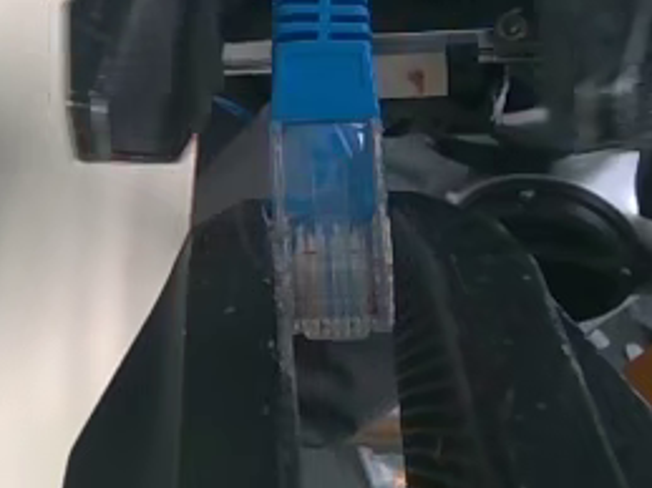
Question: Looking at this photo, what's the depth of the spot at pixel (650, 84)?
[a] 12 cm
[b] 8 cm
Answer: [a]

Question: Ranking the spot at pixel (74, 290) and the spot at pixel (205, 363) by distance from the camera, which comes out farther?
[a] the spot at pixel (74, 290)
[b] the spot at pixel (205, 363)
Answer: [a]

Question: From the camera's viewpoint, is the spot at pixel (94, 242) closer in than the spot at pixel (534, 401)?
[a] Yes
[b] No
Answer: [b]

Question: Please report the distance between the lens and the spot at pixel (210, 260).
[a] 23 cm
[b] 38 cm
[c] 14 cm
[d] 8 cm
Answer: [d]

